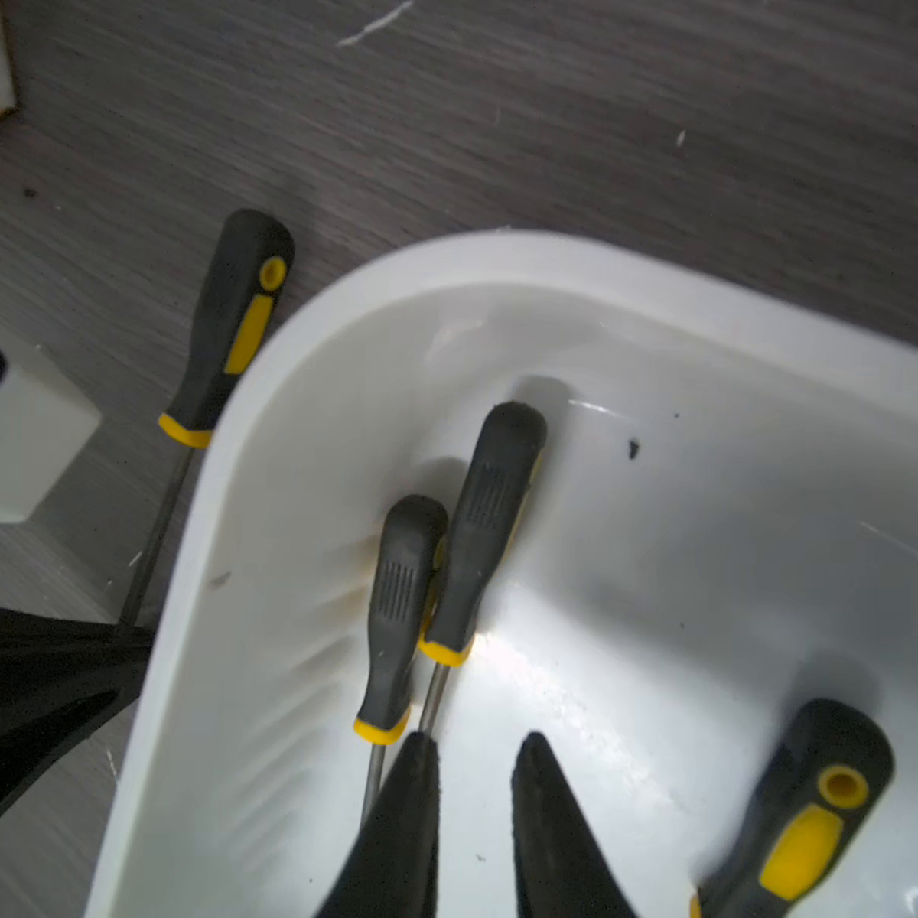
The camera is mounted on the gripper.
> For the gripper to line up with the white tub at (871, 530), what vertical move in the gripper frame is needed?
Up by 1.2 inches
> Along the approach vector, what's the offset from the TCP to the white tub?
About 1.0 inches
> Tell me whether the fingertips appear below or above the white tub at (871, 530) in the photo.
Below
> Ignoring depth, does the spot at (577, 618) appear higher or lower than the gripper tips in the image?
Higher
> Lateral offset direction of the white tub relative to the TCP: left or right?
Right
